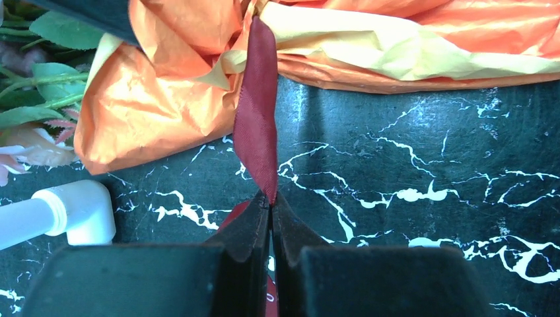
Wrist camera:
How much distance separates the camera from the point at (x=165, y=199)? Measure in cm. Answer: 22.8 cm
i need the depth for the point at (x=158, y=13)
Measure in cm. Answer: 12.9 cm
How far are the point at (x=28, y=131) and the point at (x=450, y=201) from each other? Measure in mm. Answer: 274 mm
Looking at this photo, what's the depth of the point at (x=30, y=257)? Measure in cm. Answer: 27.9 cm
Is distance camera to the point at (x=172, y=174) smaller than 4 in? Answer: No
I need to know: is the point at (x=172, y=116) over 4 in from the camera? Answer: Yes
